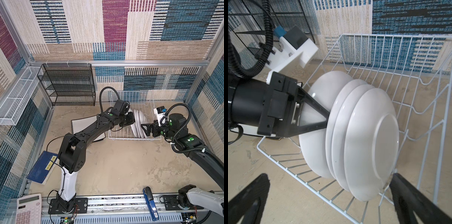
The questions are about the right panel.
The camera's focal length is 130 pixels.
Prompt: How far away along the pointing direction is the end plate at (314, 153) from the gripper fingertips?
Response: 0.093 metres in the pointing direction.

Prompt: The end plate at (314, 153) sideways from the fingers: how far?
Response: Close to 0.024 metres left.

